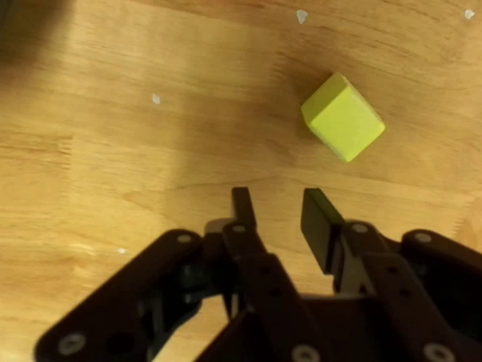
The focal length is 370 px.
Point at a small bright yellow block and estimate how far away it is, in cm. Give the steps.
Pixel: (343, 119)
Edges: (316, 90), (366, 146)
Size in the image = sqrt((366 - 316)**2 + (146 - 90)**2) = 75 px
Physical size ~ 4.2 cm
Distance = focal length * physical size / size in the image = 370 * 4.2 / 75 = 20.7 cm
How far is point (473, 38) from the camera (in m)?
0.21
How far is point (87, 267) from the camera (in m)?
0.26
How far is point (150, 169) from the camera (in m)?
0.23
